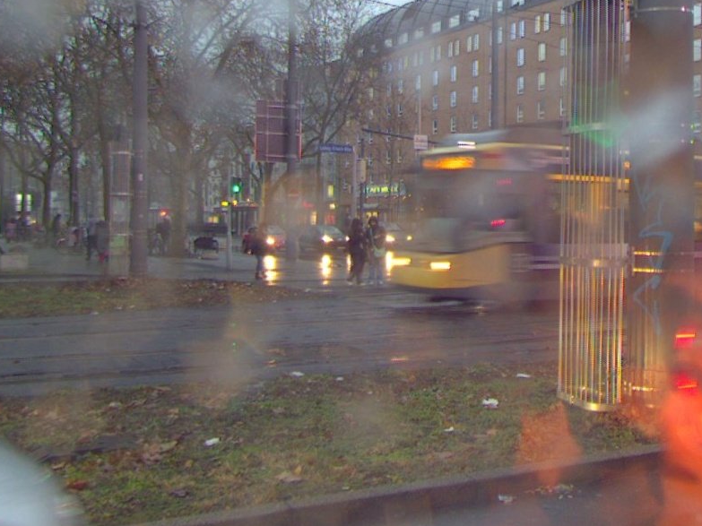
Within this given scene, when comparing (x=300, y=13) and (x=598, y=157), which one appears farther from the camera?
(x=300, y=13)

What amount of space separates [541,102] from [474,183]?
1182cm

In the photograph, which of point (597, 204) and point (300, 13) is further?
point (300, 13)

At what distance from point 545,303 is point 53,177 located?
76320mm

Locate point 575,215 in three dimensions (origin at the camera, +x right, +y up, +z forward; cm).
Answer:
(158, 32, 606)

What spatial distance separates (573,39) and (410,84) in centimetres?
1502

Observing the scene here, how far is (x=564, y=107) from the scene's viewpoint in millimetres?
6292

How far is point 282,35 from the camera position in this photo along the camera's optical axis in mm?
40215

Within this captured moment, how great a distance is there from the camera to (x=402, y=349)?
10.6 m

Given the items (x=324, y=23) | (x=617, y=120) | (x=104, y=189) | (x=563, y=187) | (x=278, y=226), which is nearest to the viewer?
(x=617, y=120)

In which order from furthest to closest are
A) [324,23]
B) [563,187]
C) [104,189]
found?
[324,23]
[104,189]
[563,187]

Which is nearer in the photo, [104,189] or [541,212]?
[541,212]

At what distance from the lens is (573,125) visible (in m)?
6.02

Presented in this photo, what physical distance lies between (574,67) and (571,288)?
1.51 m

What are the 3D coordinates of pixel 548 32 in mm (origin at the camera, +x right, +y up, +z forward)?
(1389, 1554, 6028)

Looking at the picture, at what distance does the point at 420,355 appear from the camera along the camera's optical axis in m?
10.1

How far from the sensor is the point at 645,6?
5.97 metres

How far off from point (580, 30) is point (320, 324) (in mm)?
7575

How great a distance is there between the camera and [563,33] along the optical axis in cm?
609

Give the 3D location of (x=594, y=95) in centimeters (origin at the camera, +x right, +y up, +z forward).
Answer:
(169, 111, 591)

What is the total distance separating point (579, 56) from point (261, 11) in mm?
34236

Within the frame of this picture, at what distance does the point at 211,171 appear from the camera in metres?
39.6

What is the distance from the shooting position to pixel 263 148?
38776 mm
